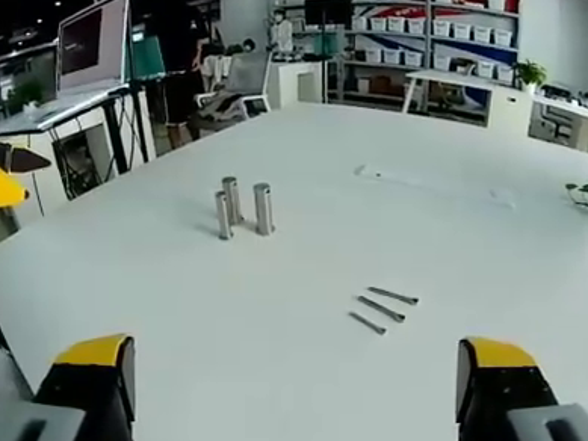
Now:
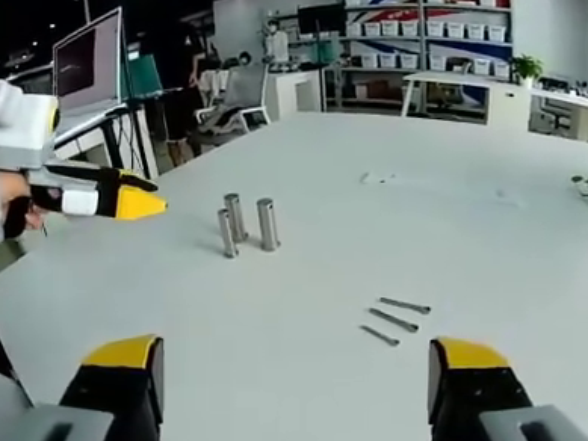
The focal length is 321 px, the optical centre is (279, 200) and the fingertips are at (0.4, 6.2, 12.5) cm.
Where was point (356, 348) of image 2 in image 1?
[345, 336]
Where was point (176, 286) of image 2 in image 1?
[169, 266]
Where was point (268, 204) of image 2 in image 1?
[265, 189]
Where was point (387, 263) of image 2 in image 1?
[379, 254]
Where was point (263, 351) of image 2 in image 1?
[254, 333]
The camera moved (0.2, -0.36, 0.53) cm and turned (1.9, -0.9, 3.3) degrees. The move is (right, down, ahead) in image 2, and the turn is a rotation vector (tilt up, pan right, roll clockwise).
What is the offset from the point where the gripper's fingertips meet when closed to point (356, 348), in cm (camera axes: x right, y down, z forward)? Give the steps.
Same point in image 1: (345, 336)
Lens distortion: too large to triangulate
Estimated depth: about 25.1 cm
Right of the camera: about 6.6 cm
Down from the camera: about 12.7 cm
Offset = (right, down, depth) - fingertips = (6.6, 12.7, 25.1) - (0.4, 6.2, 12.5) = (6.2, 6.5, 12.6) cm
Would the fingertips close on that exact spot? no
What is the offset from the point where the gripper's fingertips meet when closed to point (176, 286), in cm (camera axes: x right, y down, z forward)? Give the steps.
Same point in image 1: (169, 266)
Lens distortion: small
With the camera's turn undone = (169, 266) rotated by (-1.9, 0.9, -3.3) degrees = (178, 283)
Disparity in y = 283 - 286 = -3 px, too small to triangulate
Estimated depth: about 35.3 cm
Right of the camera: about -12.1 cm
Down from the camera: about 10.0 cm
Offset = (right, down, depth) - fingertips = (-12.1, 10.0, 35.3) - (0.4, 6.2, 12.5) = (-12.5, 3.8, 22.8) cm
Would the fingertips close on that exact spot? no
